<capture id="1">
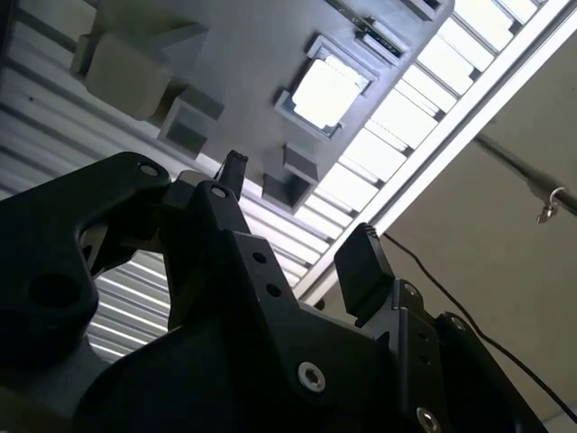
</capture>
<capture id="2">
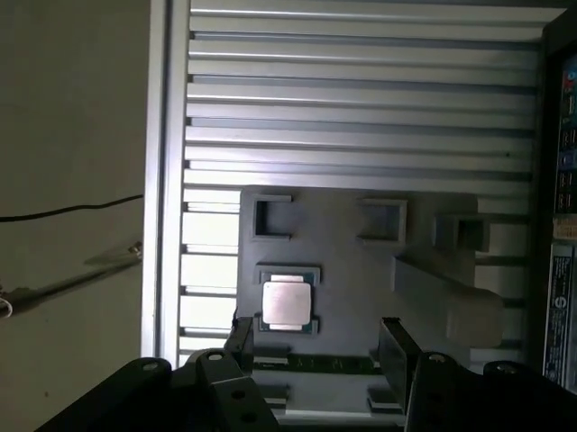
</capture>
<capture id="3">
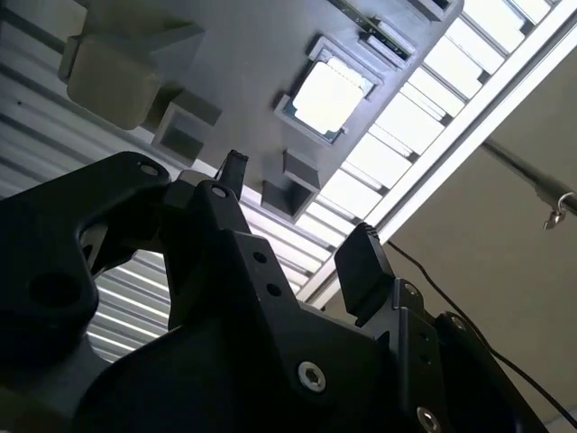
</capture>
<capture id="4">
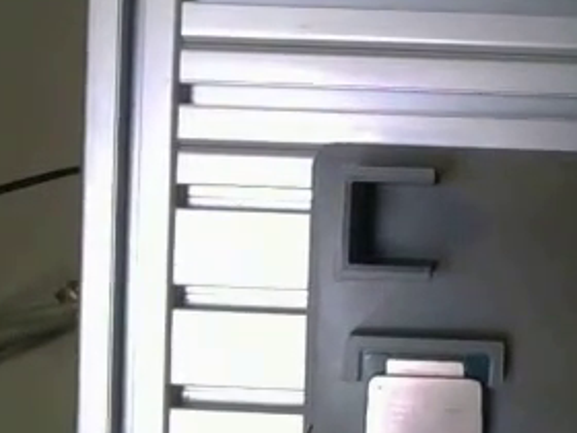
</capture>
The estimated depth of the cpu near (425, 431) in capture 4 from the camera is 11.5 inches.
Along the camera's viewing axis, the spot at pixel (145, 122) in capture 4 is 13.1 inches out.
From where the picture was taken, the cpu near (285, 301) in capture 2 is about 12.3 inches away.
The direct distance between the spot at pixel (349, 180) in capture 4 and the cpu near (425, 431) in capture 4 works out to 3.8 inches.
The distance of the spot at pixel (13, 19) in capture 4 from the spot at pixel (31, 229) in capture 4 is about 11.6 inches.
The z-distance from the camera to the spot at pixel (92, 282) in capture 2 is 23.7 inches.
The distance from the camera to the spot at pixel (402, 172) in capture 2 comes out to 12.9 inches.
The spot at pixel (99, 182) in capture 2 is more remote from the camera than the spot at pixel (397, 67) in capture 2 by 32.6 inches.
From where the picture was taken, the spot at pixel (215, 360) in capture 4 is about 13.0 inches away.
